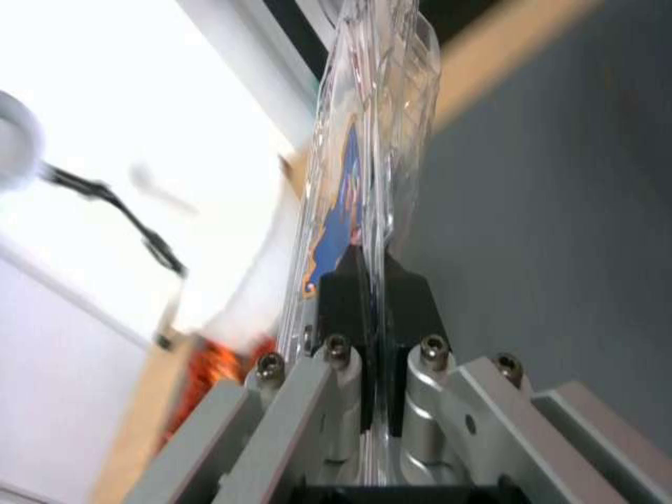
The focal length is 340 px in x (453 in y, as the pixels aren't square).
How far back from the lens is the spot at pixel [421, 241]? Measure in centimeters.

34

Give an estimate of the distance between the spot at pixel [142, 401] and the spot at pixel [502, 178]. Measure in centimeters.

79

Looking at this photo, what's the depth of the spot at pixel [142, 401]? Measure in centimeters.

75

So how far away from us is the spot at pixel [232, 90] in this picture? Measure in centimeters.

64

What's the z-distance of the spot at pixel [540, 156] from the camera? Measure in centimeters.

28

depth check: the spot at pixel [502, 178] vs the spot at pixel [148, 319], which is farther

spot at pixel [148, 319]

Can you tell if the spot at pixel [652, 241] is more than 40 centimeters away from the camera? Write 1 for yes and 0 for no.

0

